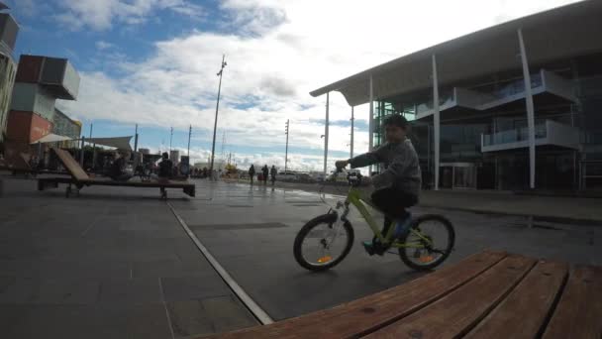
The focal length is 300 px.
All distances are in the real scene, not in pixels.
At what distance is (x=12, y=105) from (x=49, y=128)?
8916mm

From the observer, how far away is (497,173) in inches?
991

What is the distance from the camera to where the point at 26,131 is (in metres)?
49.4

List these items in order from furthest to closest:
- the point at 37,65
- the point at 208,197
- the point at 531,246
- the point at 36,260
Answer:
the point at 37,65 > the point at 208,197 > the point at 531,246 > the point at 36,260

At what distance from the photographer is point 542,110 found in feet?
76.9

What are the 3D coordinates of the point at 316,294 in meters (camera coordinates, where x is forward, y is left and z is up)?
(2.61, -0.13, -1.08)

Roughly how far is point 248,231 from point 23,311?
3554mm

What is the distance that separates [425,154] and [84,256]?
30793 mm

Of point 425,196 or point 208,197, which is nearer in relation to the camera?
point 208,197

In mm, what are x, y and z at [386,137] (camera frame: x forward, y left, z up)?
(3344, -949, 356)

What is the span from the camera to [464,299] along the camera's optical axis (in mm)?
1582

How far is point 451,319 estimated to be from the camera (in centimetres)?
134

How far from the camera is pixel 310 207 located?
33.5 feet

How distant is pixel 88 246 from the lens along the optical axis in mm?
3818

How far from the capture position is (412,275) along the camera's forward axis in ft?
10.8

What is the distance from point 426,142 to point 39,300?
3187 cm

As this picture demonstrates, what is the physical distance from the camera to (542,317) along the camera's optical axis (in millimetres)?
1336

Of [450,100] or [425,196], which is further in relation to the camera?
[450,100]

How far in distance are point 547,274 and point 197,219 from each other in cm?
593

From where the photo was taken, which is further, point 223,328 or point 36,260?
point 36,260

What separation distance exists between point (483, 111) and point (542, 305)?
2913 cm

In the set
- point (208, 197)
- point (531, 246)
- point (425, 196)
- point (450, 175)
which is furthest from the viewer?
point (450, 175)

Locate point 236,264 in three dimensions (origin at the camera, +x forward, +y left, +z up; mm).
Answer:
(3422, 735, -1072)
